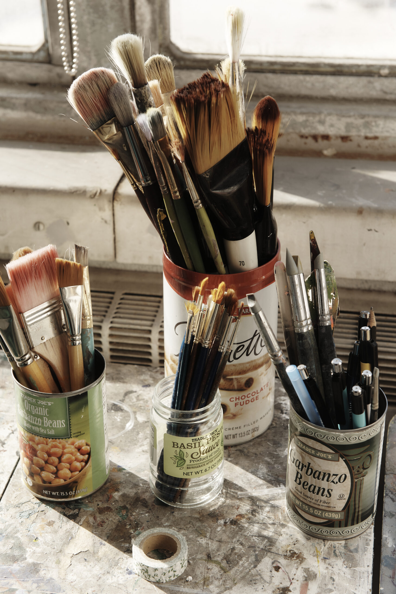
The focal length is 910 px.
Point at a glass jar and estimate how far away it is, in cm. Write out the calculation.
Pixel: (185, 450)
Endpoints: (173, 375), (191, 506)
Size in pixels = √((191 − 173)² + (506 − 375)²) = 132 px
Real size ≈ 11.2 cm
Depth = focal length × real size ÷ size in pixels = 910 × 11.2 ÷ 132 = 77.2 cm
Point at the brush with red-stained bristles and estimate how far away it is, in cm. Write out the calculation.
Pixel: (41, 308)
Endpoints: (28, 253), (63, 391)
Size in pixels = √((63 − 28)² + (391 − 253)²) = 142 px
Real size ≈ 11.6 cm
Depth = focal length × real size ÷ size in pixels = 910 × 11.6 ÷ 142 = 74.3 cm
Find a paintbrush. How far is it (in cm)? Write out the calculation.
Pixel: (221, 163)
Endpoints: (198, 79), (247, 268)
Size in pixels = √((247 − 198)² + (268 − 79)²) = 195 px
Real size ≈ 15.9 cm
Depth = focal length × real size ÷ size in pixels = 910 × 15.9 ÷ 195 = 74.2 cm
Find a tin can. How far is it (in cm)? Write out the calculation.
Pixel: (244, 352)
Endpoints: (207, 276), (259, 434)
Size in pixels = √((259 − 207)² + (434 − 276)²) = 166 px
Real size ≈ 15.0 cm
Depth = focal length × real size ÷ size in pixels = 910 × 15.0 ÷ 166 = 82.2 cm
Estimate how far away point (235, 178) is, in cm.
74.7
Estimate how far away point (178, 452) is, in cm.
75.5
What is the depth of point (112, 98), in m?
0.73
